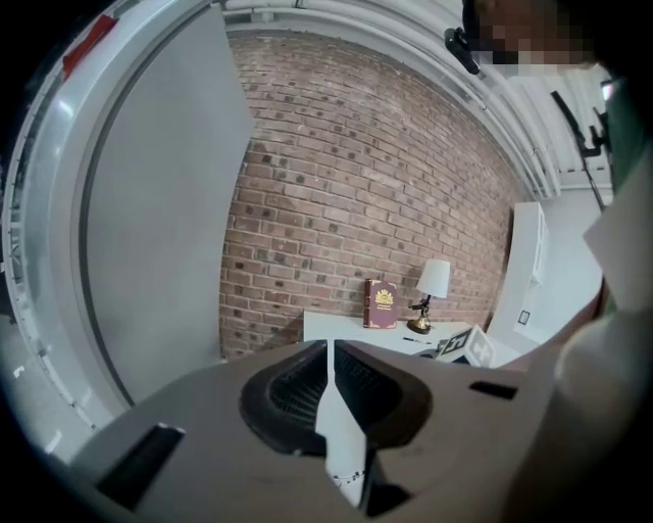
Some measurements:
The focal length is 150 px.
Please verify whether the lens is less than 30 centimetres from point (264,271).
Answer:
no
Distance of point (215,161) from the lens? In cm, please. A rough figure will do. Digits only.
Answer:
33
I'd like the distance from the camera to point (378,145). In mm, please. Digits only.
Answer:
633
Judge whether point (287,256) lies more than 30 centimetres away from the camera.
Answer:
yes
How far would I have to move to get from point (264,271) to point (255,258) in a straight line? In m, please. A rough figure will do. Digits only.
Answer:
0.07
